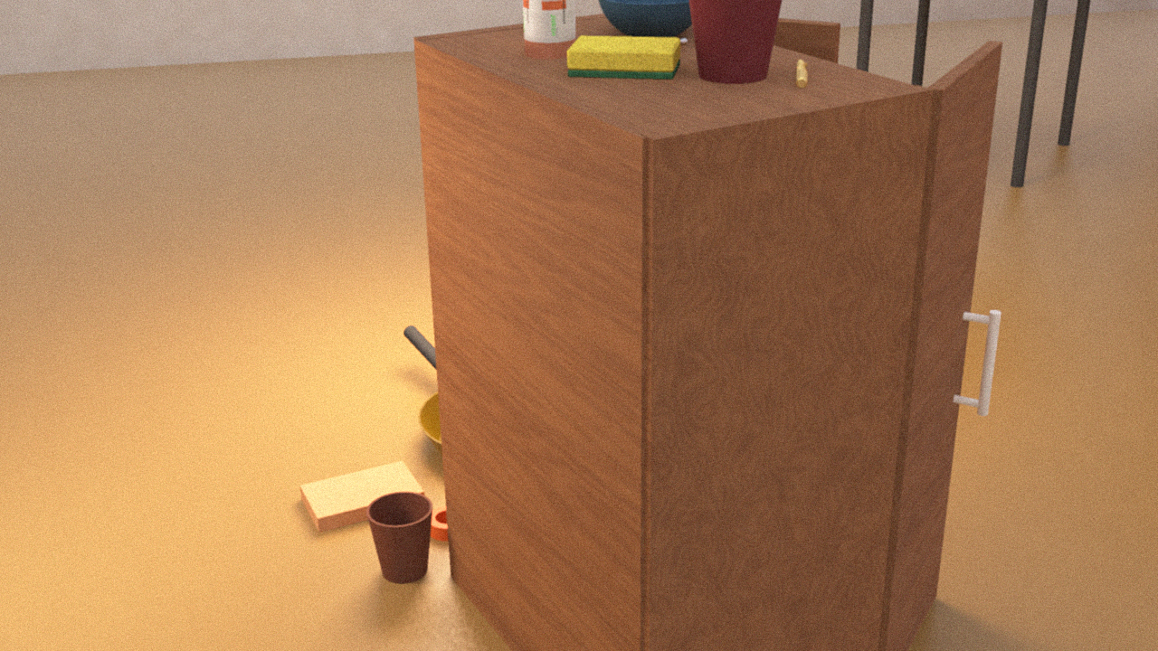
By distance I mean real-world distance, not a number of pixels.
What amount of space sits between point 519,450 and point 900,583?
40.2 cm

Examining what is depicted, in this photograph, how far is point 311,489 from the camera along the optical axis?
1662 millimetres

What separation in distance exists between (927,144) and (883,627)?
0.493 metres

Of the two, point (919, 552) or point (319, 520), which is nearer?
point (919, 552)

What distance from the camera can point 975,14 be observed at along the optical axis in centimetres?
454.7

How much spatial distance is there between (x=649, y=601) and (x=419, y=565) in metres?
0.489

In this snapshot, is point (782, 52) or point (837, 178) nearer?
point (837, 178)

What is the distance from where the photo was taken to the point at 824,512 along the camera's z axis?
1155mm

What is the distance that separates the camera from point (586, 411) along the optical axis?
3.610 ft

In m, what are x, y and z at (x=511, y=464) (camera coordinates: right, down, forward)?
(-0.067, 0.139, 1.275)

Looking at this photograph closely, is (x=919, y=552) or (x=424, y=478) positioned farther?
(x=424, y=478)

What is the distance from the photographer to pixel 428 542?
1.504m

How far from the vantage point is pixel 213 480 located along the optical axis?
1728 millimetres

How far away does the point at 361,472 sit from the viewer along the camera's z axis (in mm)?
1700

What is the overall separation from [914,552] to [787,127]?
536 mm

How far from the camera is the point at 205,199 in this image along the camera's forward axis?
2.833m

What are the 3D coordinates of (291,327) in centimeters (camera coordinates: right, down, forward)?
(-49.2, 0.4, 218.7)
